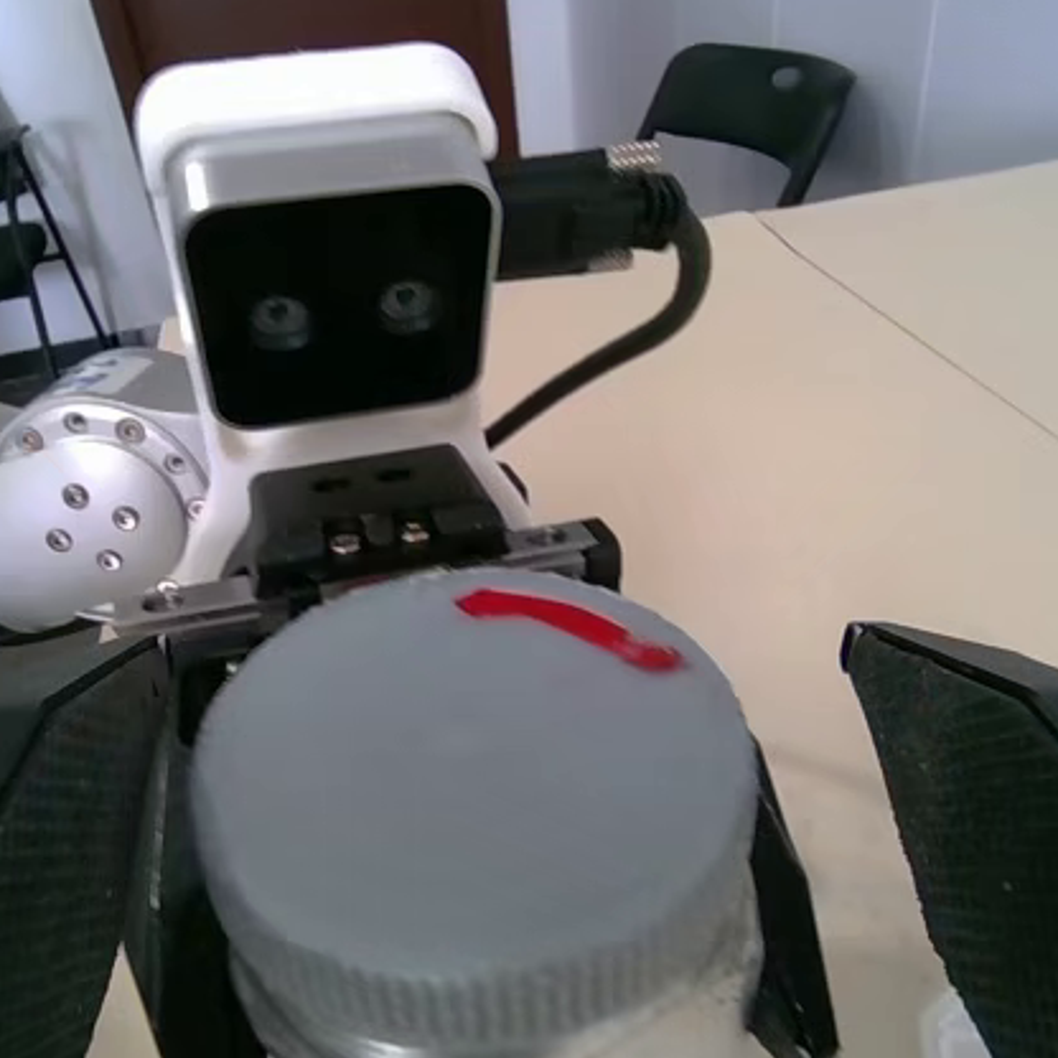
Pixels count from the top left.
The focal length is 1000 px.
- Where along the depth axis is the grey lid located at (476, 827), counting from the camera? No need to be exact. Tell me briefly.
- Along the camera's viewing axis, the grey lid located at (476, 827) is 3 inches out.
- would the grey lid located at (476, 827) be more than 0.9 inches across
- yes
